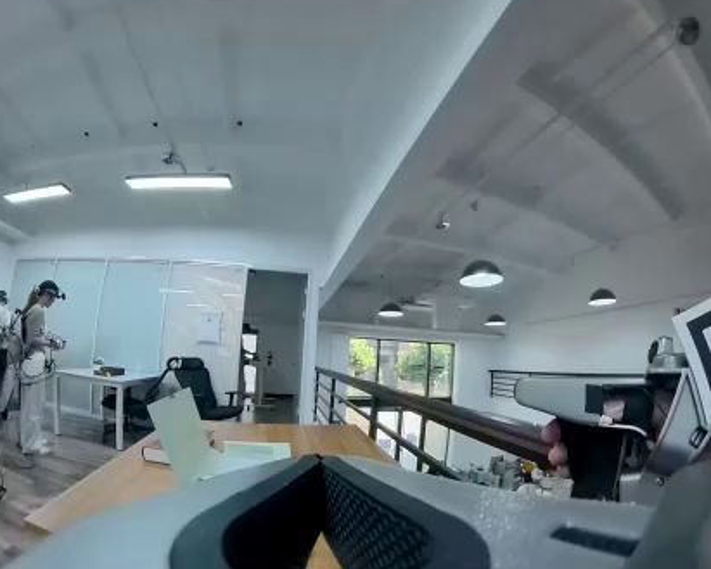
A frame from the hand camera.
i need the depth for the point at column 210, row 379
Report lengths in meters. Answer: approximately 2.908 m
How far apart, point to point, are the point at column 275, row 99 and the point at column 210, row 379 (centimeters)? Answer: approximately 341.3 cm
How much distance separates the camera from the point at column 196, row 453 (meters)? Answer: approximately 0.613 m
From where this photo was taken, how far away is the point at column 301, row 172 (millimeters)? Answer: approximately 3487 mm
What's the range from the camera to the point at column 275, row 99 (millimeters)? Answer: approximately 2440 mm
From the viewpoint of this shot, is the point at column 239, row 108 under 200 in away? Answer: yes
